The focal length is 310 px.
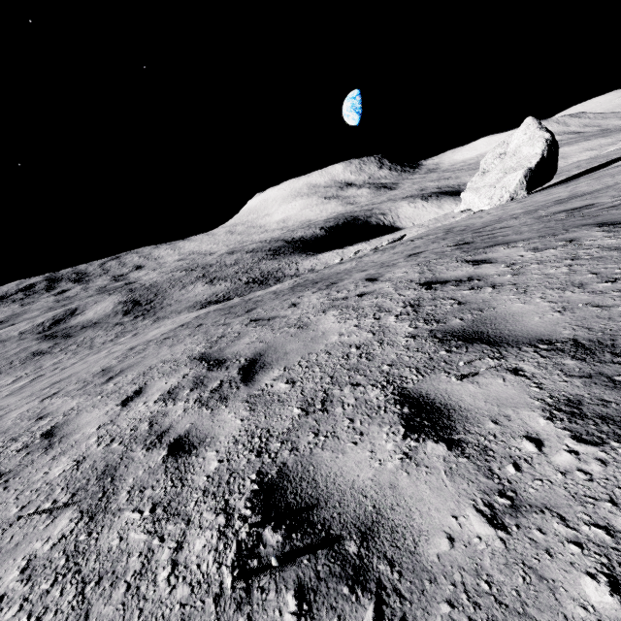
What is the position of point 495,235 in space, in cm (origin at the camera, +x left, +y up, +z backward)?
(-471, 192, -791)

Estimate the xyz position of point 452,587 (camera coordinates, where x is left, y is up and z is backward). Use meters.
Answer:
(-0.52, -1.01, -1.13)

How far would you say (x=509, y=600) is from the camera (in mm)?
1048

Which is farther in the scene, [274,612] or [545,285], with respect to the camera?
[545,285]

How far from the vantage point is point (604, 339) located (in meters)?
2.22

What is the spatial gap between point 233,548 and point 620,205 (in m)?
9.14

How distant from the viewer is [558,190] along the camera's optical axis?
15.1 meters

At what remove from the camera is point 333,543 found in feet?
4.64

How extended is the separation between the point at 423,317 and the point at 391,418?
1.85 meters

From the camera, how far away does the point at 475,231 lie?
35.9 ft

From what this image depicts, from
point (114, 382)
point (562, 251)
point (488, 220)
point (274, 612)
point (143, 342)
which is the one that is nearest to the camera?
point (274, 612)

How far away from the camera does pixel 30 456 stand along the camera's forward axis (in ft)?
11.7

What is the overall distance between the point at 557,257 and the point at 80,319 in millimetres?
89406

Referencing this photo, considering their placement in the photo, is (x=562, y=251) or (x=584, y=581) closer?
(x=584, y=581)

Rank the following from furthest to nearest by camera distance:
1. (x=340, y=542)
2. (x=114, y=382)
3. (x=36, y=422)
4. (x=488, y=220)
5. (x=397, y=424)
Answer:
(x=488, y=220), (x=114, y=382), (x=36, y=422), (x=397, y=424), (x=340, y=542)

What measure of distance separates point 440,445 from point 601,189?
1212 cm

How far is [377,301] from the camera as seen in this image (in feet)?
16.3

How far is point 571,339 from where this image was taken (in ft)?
7.69

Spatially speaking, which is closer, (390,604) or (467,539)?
(390,604)

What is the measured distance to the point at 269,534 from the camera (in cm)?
156

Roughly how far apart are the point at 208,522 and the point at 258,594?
22.3 inches

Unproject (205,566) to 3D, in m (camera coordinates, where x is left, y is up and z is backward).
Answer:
(0.51, -1.23, -1.50)

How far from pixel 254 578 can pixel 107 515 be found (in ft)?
4.40
